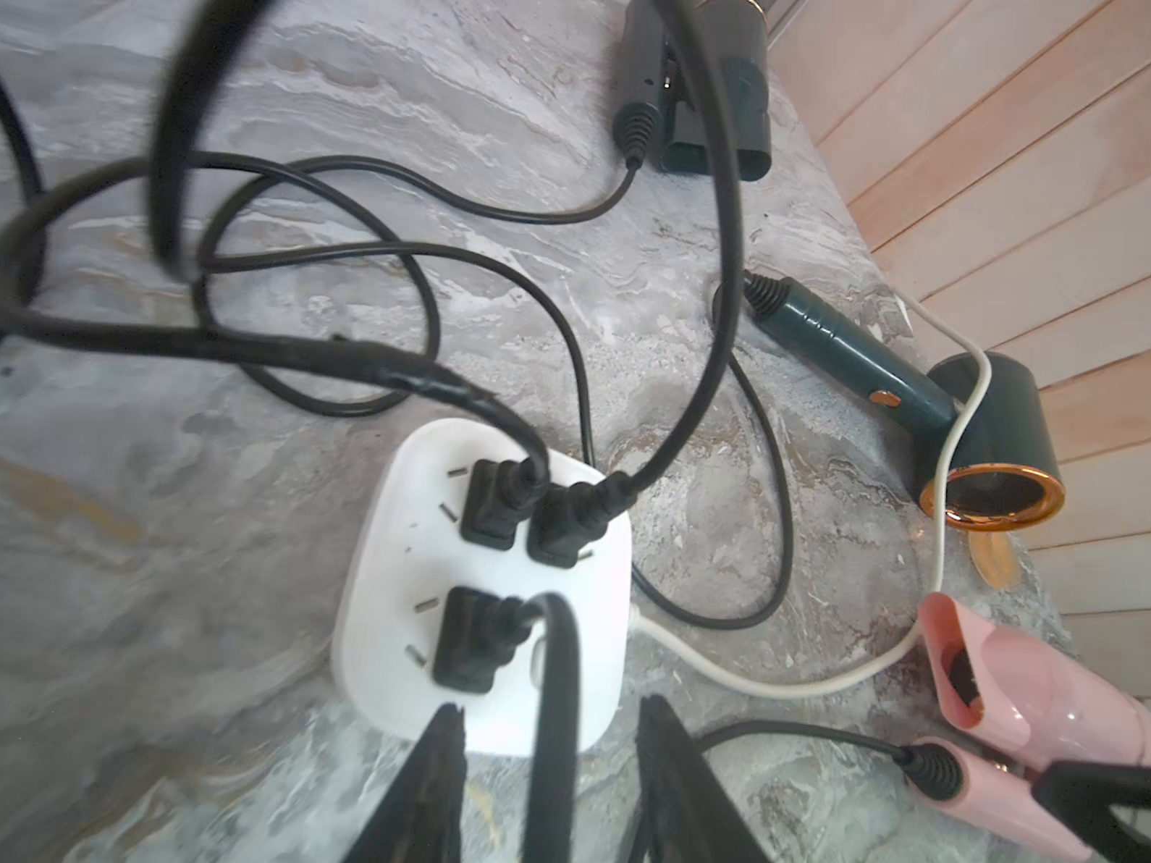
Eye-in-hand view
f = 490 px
From the camera's view, compared with the dark blow dryer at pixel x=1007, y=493, is the black plug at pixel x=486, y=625 right or left?
[a] right [b] left
b
Is the black plug narrow enough to fit between gripper fingers opened all the way to 0.039 metres?
[a] Yes [b] No
a
Determine if the white power strip sits right or left of the dark blow dryer in the picture.
[a] left [b] right
a
